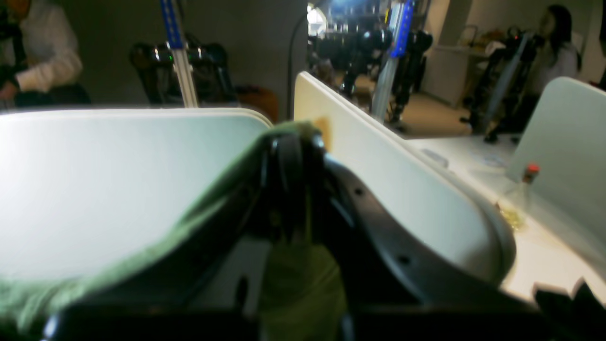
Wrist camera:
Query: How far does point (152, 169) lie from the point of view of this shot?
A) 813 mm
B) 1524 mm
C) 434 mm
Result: C)
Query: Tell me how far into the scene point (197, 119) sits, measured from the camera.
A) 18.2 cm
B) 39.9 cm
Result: B)
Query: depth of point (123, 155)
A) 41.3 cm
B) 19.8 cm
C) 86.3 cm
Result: A)
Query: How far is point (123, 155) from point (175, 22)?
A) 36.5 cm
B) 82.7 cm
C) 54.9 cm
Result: B)
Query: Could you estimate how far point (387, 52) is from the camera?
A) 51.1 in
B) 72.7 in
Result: A)
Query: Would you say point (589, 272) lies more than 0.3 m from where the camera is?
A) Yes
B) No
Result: A)
